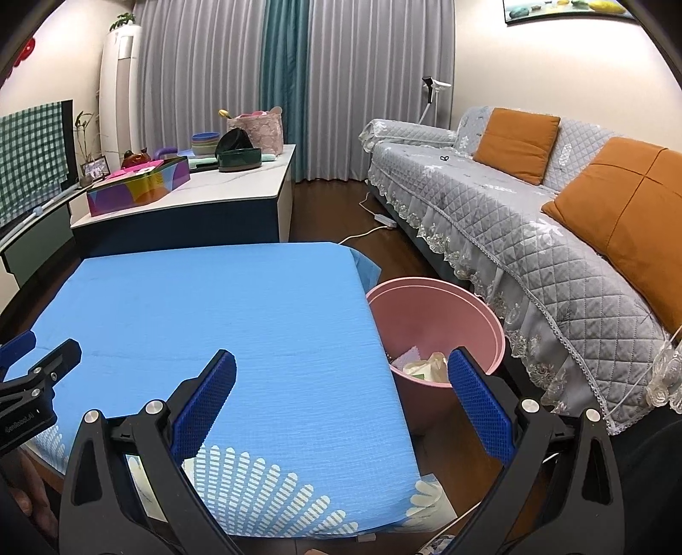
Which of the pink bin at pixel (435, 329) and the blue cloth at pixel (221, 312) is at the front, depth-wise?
The blue cloth is nearer the lens.
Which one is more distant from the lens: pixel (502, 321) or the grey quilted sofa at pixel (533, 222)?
Pixel (502, 321), by depth.
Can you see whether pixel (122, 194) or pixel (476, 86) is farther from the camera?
Pixel (476, 86), it's more distant.
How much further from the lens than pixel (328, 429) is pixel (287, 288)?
My estimate is 17.9 centimeters.
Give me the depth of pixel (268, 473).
Looks like 17.3 centimeters.
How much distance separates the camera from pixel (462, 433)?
About 47.9 centimeters.
